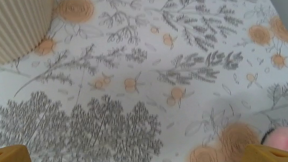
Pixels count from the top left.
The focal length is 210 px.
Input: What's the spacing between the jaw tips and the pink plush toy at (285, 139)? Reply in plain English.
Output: Close to 111 mm.
